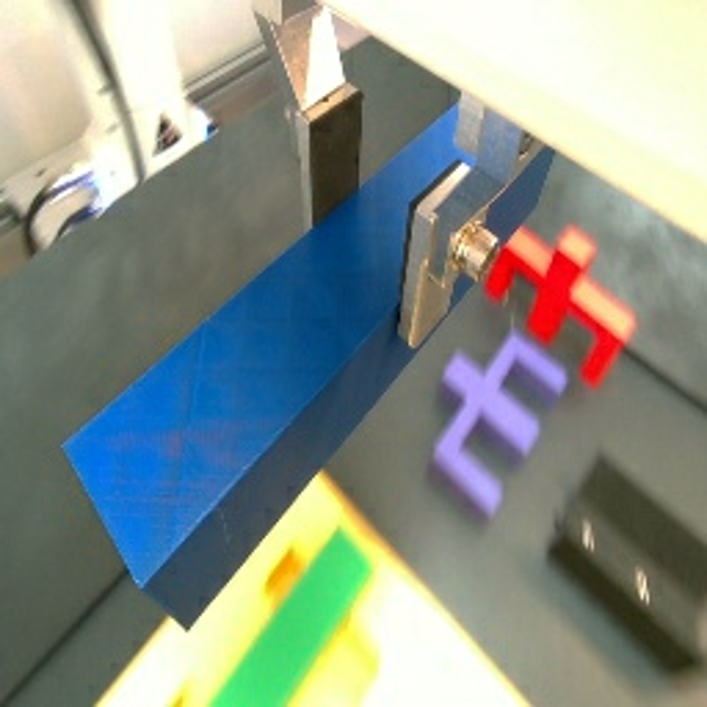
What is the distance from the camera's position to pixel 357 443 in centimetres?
45.3

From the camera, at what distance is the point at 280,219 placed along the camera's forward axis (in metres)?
0.47

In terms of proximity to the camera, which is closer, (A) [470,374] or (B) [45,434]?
(B) [45,434]

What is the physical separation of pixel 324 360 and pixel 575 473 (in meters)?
0.40

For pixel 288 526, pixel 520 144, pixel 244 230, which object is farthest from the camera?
pixel 244 230

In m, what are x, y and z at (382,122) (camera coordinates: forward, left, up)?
(0.551, -0.048, 0.224)

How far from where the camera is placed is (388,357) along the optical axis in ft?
0.53

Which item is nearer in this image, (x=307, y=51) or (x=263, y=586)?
(x=307, y=51)

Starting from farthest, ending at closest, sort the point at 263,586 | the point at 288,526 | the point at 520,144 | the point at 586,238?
the point at 586,238
the point at 288,526
the point at 263,586
the point at 520,144

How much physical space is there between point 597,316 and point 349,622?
13.42 inches

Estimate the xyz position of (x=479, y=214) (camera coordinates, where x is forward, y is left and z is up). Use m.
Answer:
(0.125, -0.039, 0.031)

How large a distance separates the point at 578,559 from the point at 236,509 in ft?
1.15

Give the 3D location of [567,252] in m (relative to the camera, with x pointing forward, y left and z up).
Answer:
(0.444, -0.230, 0.081)

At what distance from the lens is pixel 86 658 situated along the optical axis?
35.6 centimetres

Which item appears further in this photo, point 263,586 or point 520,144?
point 263,586

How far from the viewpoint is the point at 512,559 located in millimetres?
398

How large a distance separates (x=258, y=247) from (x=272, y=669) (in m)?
0.30

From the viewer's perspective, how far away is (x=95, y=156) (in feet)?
1.74

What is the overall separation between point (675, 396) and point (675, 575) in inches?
6.74

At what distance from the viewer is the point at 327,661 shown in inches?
13.03

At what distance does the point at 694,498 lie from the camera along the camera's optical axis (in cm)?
42.7

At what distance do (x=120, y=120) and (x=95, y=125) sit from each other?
56mm

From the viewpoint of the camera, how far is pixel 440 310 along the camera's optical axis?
153mm
